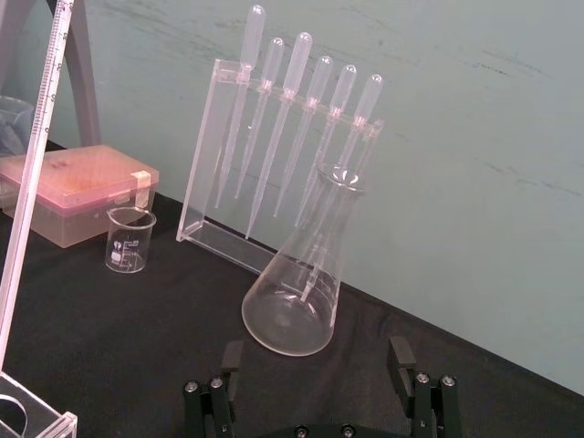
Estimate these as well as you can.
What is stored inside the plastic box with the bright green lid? The lid of the plastic box is pink rather than green, and its contents cannot be clearly identified.
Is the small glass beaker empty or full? It appears empty.
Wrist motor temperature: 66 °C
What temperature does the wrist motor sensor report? 66 °C
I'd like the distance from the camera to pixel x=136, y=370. 24.5 centimetres
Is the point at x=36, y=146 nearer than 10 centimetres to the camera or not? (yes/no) no
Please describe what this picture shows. The picture shows laboratory items on a black surface, including a conical flask, a small beaker, a clear rack of plastic pipettes and a plastic box, with black gripper parts at the lower edge.
